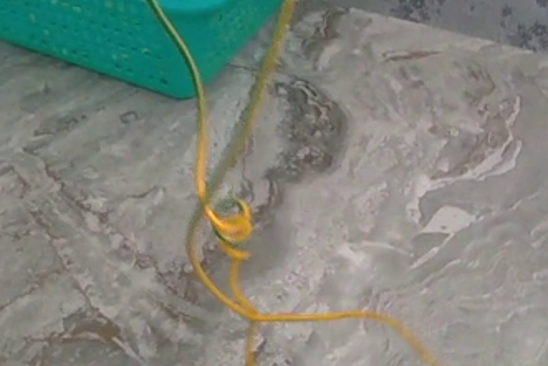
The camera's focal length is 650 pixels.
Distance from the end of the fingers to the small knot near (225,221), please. My estimate: 0.310 meters.
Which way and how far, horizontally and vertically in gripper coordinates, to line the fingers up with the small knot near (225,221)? The gripper should go 0.005 meters left and 0.167 meters down.
